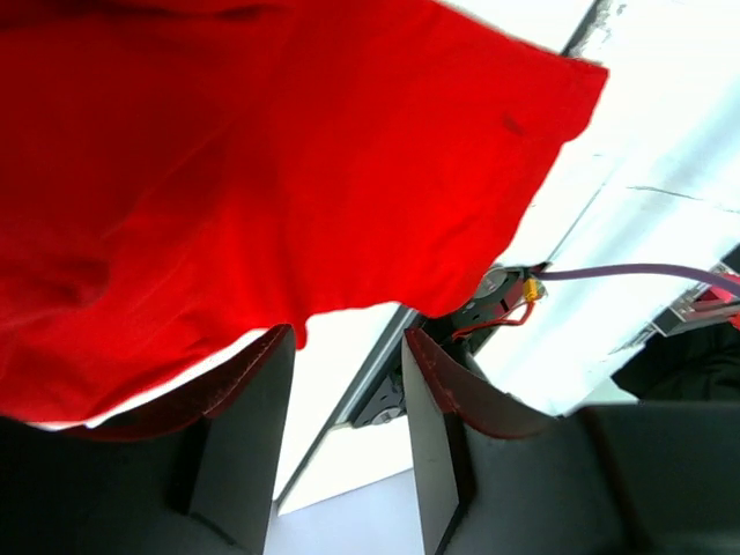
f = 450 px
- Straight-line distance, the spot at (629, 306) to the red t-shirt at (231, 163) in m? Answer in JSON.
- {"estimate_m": 0.527}
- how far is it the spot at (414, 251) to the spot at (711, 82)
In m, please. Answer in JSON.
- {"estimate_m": 0.216}
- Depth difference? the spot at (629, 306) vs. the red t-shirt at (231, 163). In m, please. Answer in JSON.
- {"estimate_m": 0.369}
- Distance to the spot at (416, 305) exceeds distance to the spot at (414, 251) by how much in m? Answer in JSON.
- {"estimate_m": 0.049}
